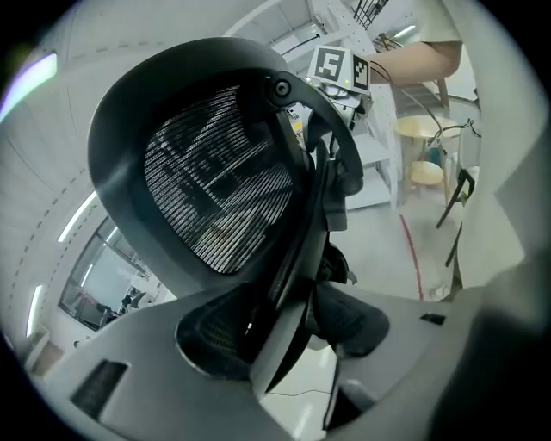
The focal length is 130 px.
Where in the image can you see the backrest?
(216,182)

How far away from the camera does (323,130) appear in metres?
0.24

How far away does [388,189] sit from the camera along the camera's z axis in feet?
3.37

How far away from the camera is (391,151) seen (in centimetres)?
69.9
